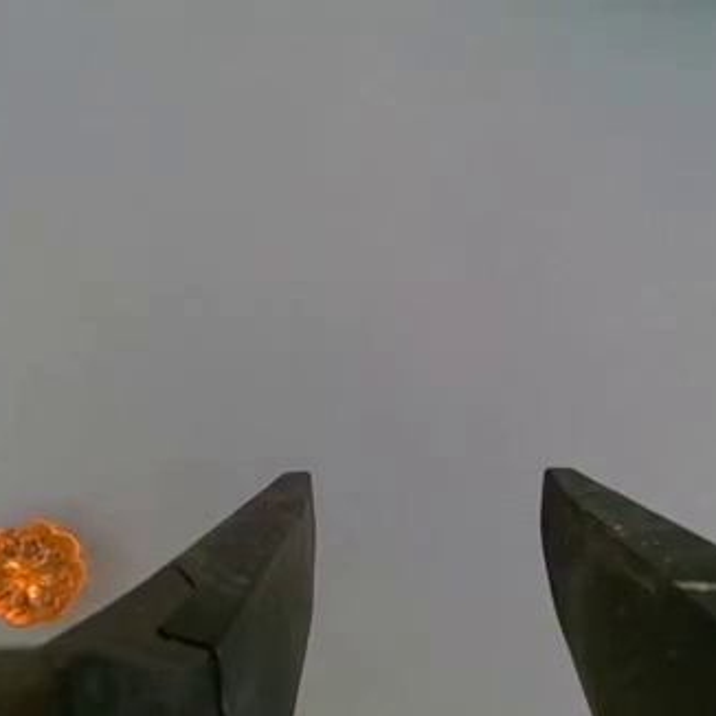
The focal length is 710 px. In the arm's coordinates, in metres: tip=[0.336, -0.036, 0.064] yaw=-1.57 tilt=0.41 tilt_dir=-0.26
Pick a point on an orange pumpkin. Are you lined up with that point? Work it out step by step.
Orange pumpkin: at (29, 574)
Going straight down, the gripper lands at: (371, 477)
Offset right in the image ≈ -0.078 m
Offset up in the image ≈ -0.021 m
Image right, in the arm's axes = (cos(yaw), sin(yaw)) = (cos(-1.57), sin(-1.57)) = (0.001, -1.000)
Image up, in the arm's axes = (-sin(yaw), cos(yaw)) = (1.000, 0.001)
Move = offset right × image right + offset up × image up = -0.078 × (0.001, -1.000) + (-0.021) × (1.000, 0.001) = (-0.021, 0.078) m
Target = tip + move = (0.336, -0.036) + (-0.021, 0.078) = (0.315, 0.042) m
Length of the move = √((-0.021)² + 0.078²) = 0.081 m
Lined up (within 0.02 m)? 0.081 ≥ 0.02, so no
